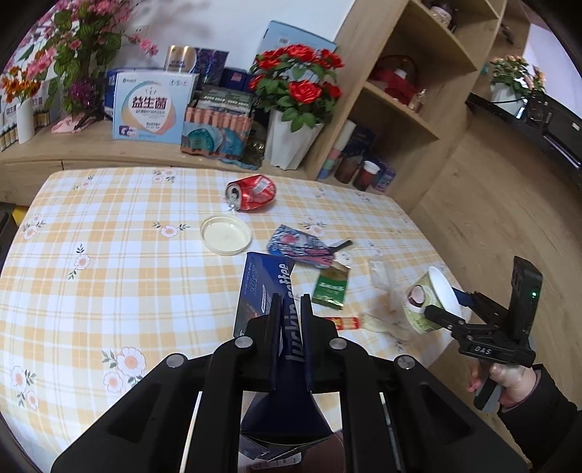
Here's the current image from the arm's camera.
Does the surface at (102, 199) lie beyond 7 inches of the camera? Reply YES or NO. YES
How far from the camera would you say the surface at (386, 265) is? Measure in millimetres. 517 millimetres
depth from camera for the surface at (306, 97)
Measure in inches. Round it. 19 inches
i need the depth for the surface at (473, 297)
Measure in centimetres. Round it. 24 centimetres
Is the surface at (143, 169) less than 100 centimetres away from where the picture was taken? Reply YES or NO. YES
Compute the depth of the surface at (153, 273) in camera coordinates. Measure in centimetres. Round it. 29 centimetres
